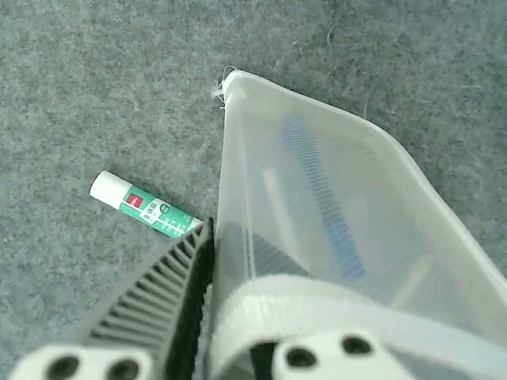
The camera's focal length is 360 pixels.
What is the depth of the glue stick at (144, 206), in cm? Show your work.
True span ≈ 1.8 cm
Edge pixels: (138, 220), (150, 195)
Span in the image = √((150 - 138)² + (220 - 195)²) = 28 px
Depth = focal length · true span / span in the image = 360 · 1.8 / 28 = 23.1 cm
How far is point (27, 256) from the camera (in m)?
0.248
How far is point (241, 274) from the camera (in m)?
0.108
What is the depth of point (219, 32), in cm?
25.2
